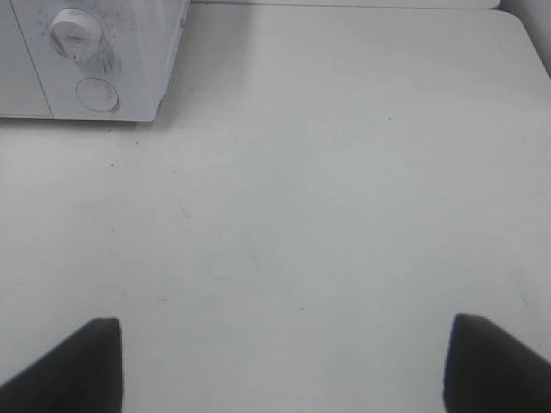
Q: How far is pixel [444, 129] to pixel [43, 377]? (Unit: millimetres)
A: Approximately 500 mm.
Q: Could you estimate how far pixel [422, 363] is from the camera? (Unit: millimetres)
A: Around 372 mm.
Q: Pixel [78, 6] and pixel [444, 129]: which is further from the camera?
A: It's pixel [444, 129].
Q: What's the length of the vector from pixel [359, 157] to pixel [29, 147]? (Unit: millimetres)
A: ~299 mm
